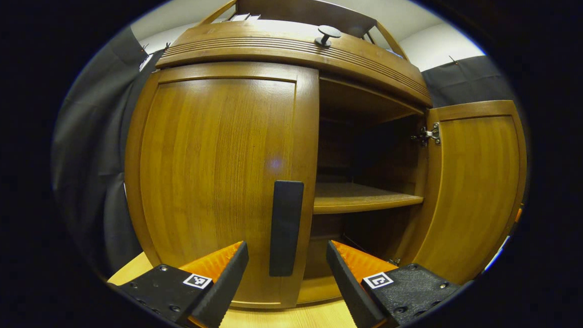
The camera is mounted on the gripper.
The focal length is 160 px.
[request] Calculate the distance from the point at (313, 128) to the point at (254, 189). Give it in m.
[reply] 0.113 m.
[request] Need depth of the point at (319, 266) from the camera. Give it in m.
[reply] 0.405 m.
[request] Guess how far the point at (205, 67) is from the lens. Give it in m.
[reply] 0.166 m.
